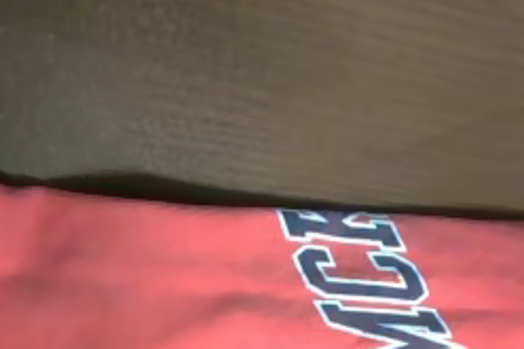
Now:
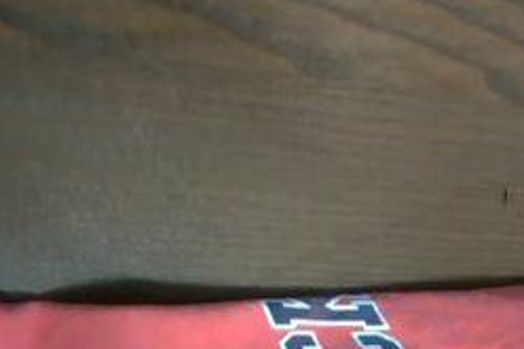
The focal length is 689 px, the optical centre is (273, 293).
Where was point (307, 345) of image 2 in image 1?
[320, 261]
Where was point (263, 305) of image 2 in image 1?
[278, 214]
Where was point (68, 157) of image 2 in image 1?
[83, 33]
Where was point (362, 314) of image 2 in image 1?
[379, 233]
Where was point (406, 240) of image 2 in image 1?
[431, 161]
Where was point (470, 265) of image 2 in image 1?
[493, 195]
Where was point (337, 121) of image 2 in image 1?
[371, 25]
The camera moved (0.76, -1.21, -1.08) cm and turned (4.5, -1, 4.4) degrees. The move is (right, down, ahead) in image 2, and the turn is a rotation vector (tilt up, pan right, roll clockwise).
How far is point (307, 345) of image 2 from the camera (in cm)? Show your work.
Same point in image 1: (320, 261)
Lens distortion: small
Corrected for the turn = (320, 261) rotated by (-4.5, 1, -4.4) degrees = (332, 311)
Shift in y = 311 − 345 = -34 px
Pixels from centre = 311 − 293 = 18 px
Depth = (focal length × move down − pixels from centre × move ahead) ÷ shift = (689 × (-1.21) − 18 × (-1.08)) ÷ (-34) = (-833.69 − (-19.44)) ÷ (-34) = -814.25 ÷ (-34) = 23.9 cm
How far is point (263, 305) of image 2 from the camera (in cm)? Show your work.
Same point in image 1: (278, 214)
Lens distortion: small
Corrected for the turn = (278, 214) rotated by (-4.5, 1, -4.4) degrees = (286, 268)
Shift in y = 268 − 305 = -37 px
Pixels from centre = 268 − 293 = -25 px
Depth = (focal length × move down − pixels from centre × move ahead) ÷ shift = (689 × (-1.21) − (-25) × (-1.08)) ÷ (-37) = (-833.69 − 27) ÷ (-37) = -860.69 ÷ (-37) = 23.3 cm
